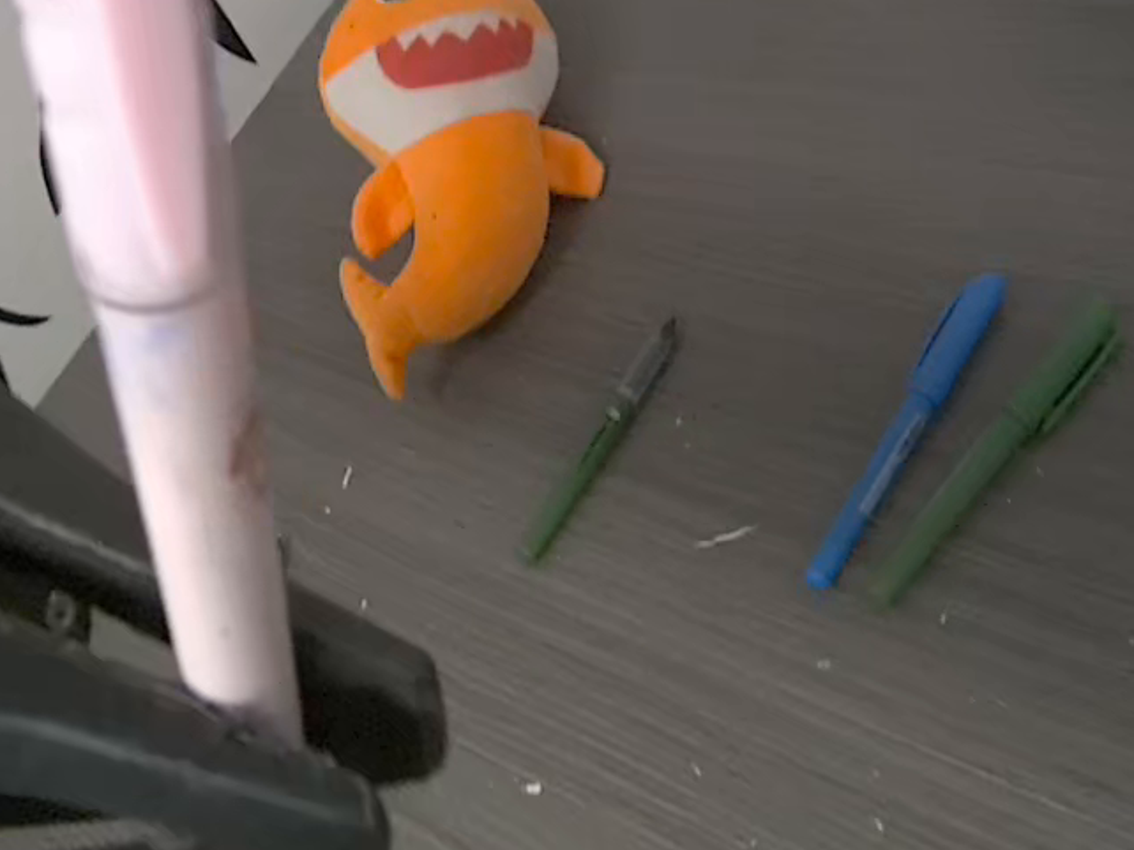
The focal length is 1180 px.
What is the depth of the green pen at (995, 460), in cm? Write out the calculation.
Physical size ~ 13.5 cm
Opposite edges: (882, 605), (1114, 310)
Size in pixels = sqrt((1114 - 882)**2 + (605 - 310)**2) = 375 px
Distance from the camera = focal length * physical size / size in pixels = 1180 * 13.5 / 375 = 42.5 cm
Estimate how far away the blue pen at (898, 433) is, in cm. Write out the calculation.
Physical size ~ 13.9 cm
Opposite edges: (808, 584), (995, 274)
Size in pixels = sqrt((995 - 808)**2 + (584 - 274)**2) = 362 px
Distance from the camera = focal length * physical size / size in pixels = 1180 * 13.9 / 362 = 45.3 cm
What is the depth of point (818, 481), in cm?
46.0
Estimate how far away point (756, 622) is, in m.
0.44
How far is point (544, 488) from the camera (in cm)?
51.8
